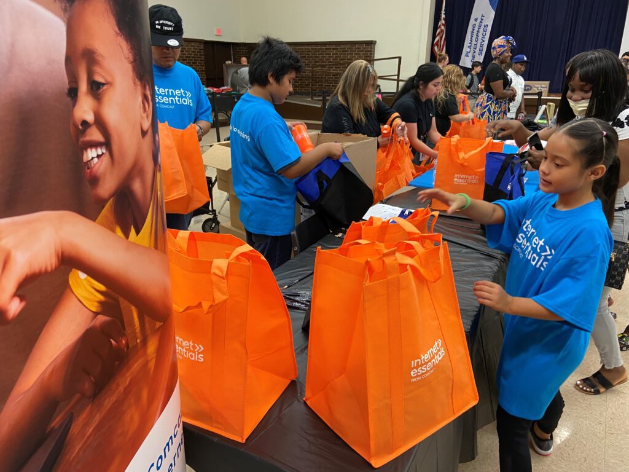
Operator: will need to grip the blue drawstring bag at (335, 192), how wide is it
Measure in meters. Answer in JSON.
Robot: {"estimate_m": 0.30}
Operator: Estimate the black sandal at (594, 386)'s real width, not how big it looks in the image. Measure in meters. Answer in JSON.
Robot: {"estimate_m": 0.10}
